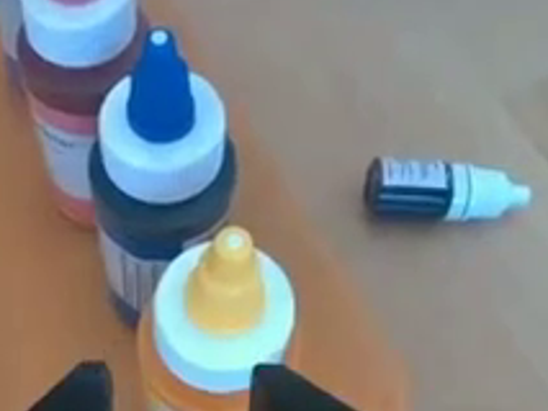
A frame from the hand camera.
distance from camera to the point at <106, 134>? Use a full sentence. The point at <106, 134> lies at roughly 178 mm from the camera.
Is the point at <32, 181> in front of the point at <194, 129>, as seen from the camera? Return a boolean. false
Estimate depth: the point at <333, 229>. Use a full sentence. The distance from the camera to the point at <333, 229> comes out to 280 mm.
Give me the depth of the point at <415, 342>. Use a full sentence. Looking through the camera, the point at <415, 342> is about 264 mm away.
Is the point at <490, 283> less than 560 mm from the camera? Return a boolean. true
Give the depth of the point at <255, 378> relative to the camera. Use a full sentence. Along the camera's viewing axis, the point at <255, 378> is 103 mm out.
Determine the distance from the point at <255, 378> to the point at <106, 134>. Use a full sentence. The Euclidean distance from the point at <255, 378> to the point at <106, 134> measures 90 mm.
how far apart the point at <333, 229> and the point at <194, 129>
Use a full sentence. Taking depth into account, the point at <333, 229> and the point at <194, 129> are 110 mm apart.
